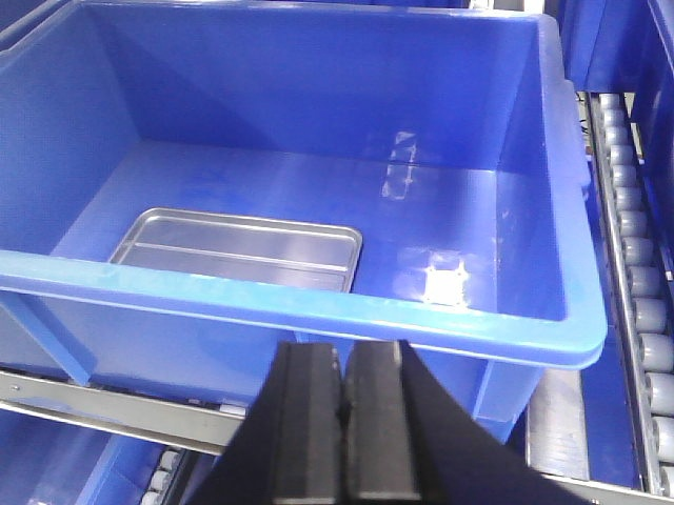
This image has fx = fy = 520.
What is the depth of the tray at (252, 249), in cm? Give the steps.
Actual size ≈ 23.9 cm
Edges: (126, 235), (358, 261)
Size in pixels = √((358 − 126)² + (261 − 235)²) = 233 px
Depth = focal length × actual size / size in pixels = 520 × 23.9 / 233 = 53.3 cm
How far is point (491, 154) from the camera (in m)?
0.552
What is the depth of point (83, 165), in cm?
54.9
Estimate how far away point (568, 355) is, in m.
0.232
